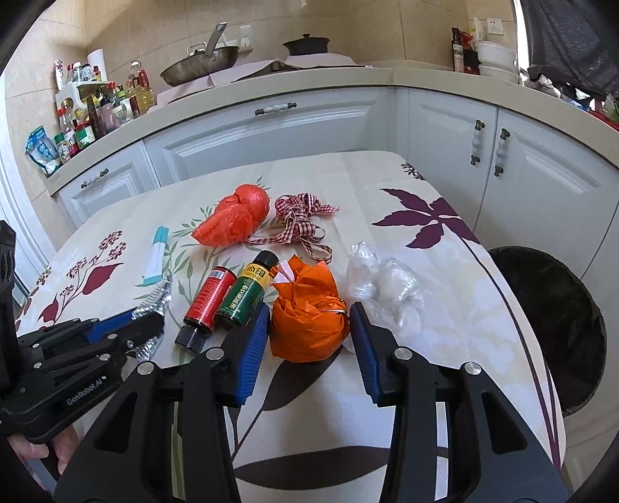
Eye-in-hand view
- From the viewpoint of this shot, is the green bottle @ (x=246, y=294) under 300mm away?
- Yes.
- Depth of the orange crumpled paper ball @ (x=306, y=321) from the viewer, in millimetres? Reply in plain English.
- The camera is separated from the orange crumpled paper ball @ (x=306, y=321) by 102mm.
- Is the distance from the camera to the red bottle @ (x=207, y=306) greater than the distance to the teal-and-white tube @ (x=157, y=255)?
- No.
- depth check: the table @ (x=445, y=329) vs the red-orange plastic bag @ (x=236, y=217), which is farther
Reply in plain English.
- Looking at the table @ (x=445, y=329) and the red-orange plastic bag @ (x=236, y=217), the one further back is the red-orange plastic bag.
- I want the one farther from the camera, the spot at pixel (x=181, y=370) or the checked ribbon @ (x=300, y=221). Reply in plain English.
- Checking the spot at pixel (x=181, y=370) against the checked ribbon @ (x=300, y=221), the farther from the camera turns out to be the checked ribbon @ (x=300, y=221).
